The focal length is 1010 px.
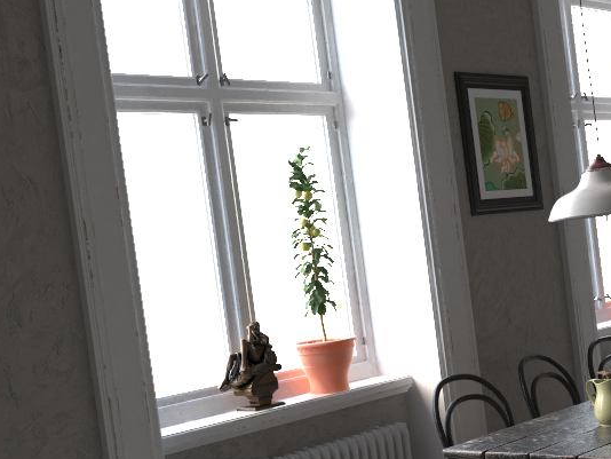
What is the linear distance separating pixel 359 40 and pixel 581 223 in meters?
1.43

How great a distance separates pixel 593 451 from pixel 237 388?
1.36 m

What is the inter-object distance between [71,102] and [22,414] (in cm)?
93

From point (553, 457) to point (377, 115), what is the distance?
1747 mm

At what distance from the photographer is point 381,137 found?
4.26 meters

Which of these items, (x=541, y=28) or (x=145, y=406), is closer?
(x=145, y=406)

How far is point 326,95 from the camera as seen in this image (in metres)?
4.36

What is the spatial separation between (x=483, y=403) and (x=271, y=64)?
5.33 metres

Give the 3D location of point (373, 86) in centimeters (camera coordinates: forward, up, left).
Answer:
(427, 59, -29)

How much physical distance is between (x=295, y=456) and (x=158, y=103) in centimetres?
140

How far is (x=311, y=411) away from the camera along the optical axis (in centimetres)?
384

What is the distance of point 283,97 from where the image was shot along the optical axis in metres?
4.20

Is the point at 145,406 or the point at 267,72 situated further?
the point at 267,72

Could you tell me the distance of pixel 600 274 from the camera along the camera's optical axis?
18.4 feet

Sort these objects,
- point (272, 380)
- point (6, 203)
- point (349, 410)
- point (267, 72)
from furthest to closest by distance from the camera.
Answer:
point (267, 72), point (349, 410), point (272, 380), point (6, 203)

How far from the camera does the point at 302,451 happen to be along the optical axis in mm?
3751

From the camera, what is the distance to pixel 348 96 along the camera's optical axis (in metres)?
4.39

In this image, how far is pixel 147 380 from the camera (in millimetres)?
3170

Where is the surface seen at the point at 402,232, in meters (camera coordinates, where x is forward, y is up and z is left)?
(4.20, -0.01, -0.40)

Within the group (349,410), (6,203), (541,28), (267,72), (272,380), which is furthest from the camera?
(267,72)

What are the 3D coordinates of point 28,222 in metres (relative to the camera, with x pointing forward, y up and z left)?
(3.01, 0.02, 0.80)

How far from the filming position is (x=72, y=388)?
119 inches
